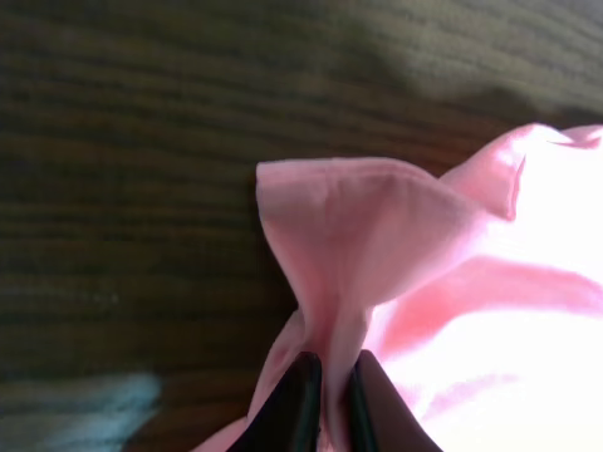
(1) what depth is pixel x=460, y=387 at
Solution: The depth of pixel x=460, y=387 is 125 millimetres.
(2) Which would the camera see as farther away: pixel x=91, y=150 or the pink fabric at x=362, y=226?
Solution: Of the two, pixel x=91, y=150 and the pink fabric at x=362, y=226, the farther is the pink fabric at x=362, y=226.
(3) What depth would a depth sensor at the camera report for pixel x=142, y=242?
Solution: Pixel x=142, y=242 lies at roughly 87 millimetres from the camera.
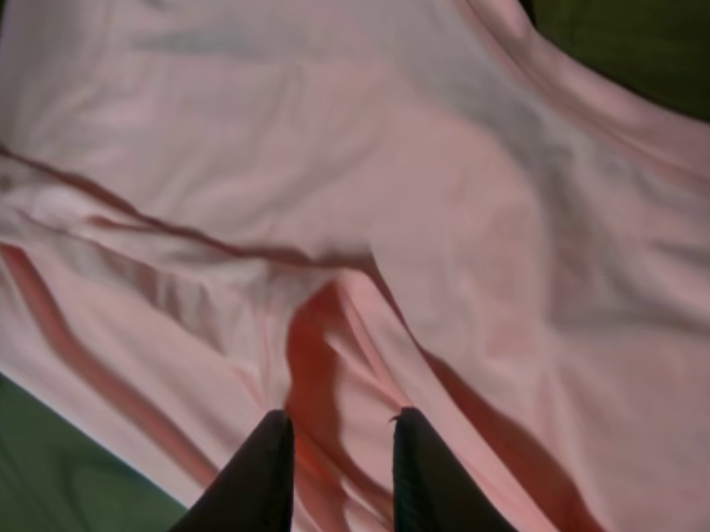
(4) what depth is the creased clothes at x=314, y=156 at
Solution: The depth of the creased clothes at x=314, y=156 is 257 millimetres.
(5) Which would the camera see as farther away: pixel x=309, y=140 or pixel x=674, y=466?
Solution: Of the two, pixel x=309, y=140 and pixel x=674, y=466, the farther is pixel x=309, y=140.
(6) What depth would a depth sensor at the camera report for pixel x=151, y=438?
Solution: Pixel x=151, y=438 lies at roughly 306 millimetres from the camera.
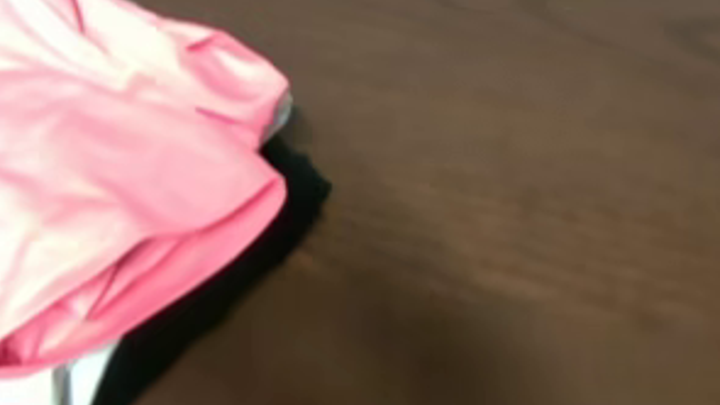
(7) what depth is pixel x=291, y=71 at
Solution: The depth of pixel x=291, y=71 is 512 millimetres.
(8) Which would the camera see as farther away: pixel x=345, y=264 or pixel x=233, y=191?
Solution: Of the two, pixel x=345, y=264 and pixel x=233, y=191, the farther is pixel x=345, y=264.
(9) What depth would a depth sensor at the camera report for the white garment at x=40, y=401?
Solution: The white garment at x=40, y=401 lies at roughly 307 millimetres from the camera.
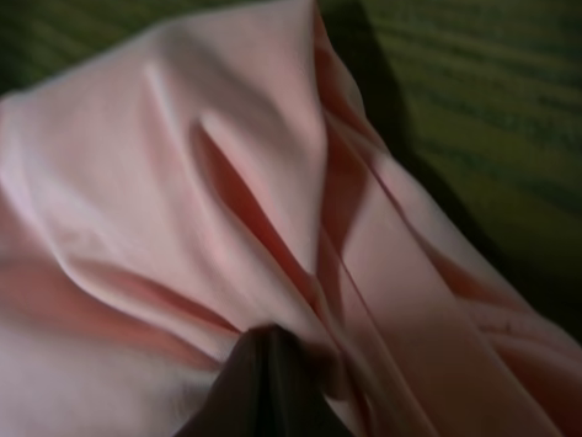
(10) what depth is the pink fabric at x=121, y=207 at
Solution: The depth of the pink fabric at x=121, y=207 is 116 millimetres.
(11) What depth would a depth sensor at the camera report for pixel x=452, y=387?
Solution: Pixel x=452, y=387 lies at roughly 89 millimetres from the camera.
